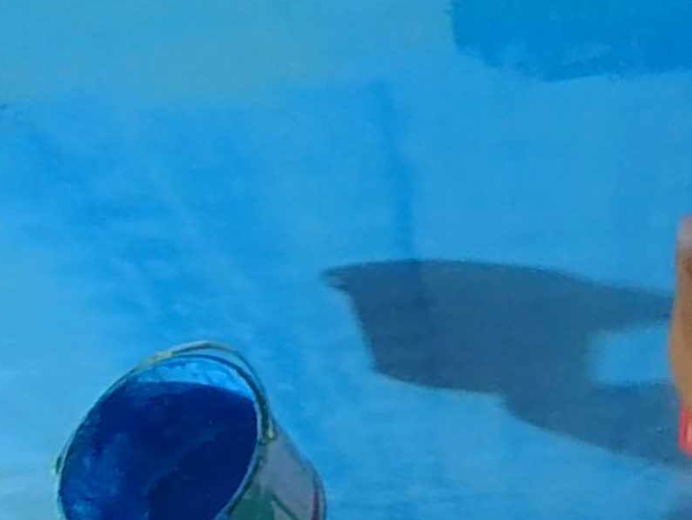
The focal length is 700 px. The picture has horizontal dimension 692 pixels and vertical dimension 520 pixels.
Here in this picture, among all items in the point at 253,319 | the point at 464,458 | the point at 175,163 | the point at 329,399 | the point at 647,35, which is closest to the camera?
the point at 647,35

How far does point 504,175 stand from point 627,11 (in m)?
0.20

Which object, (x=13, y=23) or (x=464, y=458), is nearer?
(x=13, y=23)

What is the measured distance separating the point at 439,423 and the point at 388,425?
8.2cm

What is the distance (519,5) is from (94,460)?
550 mm

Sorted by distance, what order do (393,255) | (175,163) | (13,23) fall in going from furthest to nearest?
(393,255) → (175,163) → (13,23)

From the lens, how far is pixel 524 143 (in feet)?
2.12

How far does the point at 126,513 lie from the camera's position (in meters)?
0.74

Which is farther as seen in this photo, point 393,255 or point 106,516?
point 393,255

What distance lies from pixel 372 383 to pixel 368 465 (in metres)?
0.26

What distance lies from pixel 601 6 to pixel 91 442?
1.915 feet

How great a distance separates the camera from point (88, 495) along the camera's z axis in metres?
0.68

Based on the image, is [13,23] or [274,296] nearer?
[13,23]

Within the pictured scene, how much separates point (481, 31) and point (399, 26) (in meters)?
0.07

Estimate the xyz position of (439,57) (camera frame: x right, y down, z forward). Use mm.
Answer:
(82, -174, 591)

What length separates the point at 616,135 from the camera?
0.62m

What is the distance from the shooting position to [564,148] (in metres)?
0.64

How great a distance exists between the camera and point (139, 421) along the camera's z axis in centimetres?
71.9

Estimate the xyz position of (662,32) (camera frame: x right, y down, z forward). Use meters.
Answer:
(0.257, -0.185, 0.532)

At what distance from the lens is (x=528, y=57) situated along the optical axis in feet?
1.88

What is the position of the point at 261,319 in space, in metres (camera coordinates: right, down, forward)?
(-0.103, 0.075, 0.908)

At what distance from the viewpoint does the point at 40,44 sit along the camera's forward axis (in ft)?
2.12

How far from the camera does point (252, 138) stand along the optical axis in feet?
2.26
